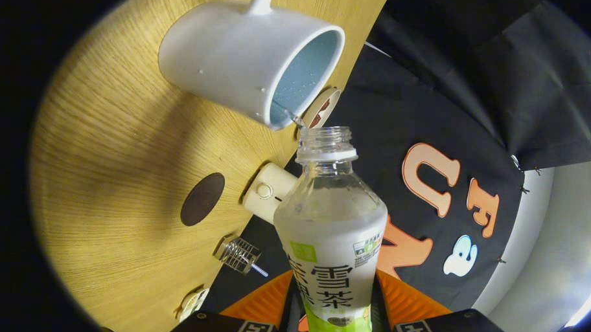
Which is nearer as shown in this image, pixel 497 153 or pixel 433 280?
pixel 433 280

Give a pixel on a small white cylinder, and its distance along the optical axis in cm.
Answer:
(267, 192), 44.3 cm

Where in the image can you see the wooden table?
[111, 154]

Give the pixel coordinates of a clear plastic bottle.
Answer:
[332, 232]

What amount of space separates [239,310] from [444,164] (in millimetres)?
968

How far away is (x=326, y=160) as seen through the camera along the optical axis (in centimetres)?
9.6

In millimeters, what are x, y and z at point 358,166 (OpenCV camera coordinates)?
(226, 1, 740)

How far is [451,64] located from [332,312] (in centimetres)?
103.2

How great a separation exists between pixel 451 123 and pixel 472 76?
0.30 meters

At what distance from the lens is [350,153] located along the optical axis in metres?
0.10

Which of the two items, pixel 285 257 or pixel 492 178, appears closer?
pixel 285 257

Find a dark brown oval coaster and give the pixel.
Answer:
(202, 199)

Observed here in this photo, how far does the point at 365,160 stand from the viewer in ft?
2.45

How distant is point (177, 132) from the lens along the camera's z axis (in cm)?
18.8

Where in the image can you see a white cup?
(241, 57)

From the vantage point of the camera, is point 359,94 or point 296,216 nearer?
point 296,216

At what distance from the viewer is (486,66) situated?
0.51 metres

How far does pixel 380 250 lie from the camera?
65.0cm

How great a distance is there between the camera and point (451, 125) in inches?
31.78

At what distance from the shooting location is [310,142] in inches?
3.91

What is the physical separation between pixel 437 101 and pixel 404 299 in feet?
3.50

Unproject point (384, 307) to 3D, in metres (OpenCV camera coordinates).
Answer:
(0.041, 0.083, 0.078)
